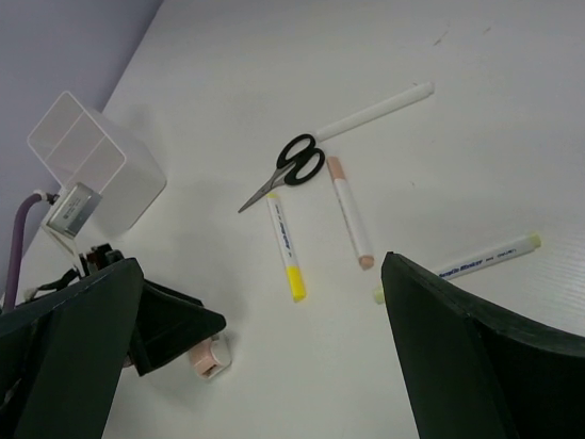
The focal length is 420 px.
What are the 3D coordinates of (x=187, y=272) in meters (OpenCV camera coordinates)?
(-0.120, 0.060, 0.476)

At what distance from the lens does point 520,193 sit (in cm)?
30.9

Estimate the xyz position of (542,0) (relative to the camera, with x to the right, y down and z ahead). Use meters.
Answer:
(0.215, -0.188, 0.362)

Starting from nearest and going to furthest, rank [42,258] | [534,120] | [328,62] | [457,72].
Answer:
[534,120] < [457,72] < [328,62] < [42,258]

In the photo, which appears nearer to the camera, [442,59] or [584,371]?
[584,371]

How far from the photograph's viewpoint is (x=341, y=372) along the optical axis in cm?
33.0

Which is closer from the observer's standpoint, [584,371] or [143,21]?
[584,371]

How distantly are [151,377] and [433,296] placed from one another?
41.2 cm

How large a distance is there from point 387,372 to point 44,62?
76.4 cm

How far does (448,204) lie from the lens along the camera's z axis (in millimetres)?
336

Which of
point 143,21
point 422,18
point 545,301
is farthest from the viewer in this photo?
point 143,21

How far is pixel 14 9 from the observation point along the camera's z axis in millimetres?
673

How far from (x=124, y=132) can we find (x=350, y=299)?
445mm

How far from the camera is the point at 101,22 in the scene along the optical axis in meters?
0.780

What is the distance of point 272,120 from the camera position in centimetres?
49.8

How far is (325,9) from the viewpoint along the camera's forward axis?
0.530m

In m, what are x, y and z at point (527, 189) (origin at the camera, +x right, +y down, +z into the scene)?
(0.169, -0.022, 0.307)

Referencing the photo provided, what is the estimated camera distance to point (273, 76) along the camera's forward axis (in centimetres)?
53.4

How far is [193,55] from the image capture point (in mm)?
680

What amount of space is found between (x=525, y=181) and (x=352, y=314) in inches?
6.46

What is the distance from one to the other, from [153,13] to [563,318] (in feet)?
2.915

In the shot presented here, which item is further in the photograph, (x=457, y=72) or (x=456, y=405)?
(x=457, y=72)

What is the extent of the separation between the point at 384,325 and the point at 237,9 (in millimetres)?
562
